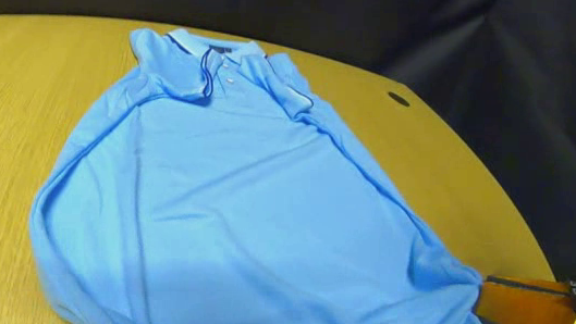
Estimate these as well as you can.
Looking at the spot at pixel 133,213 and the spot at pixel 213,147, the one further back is the spot at pixel 213,147.
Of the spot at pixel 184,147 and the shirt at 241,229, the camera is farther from the spot at pixel 184,147.
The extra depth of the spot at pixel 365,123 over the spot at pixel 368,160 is 122 mm.
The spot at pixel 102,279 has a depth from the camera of 167 mm.
